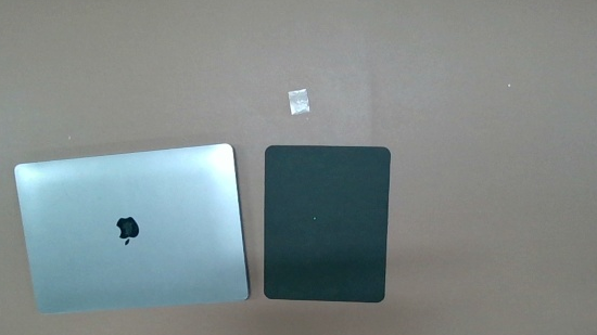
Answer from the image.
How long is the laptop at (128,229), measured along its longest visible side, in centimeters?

30.6cm.

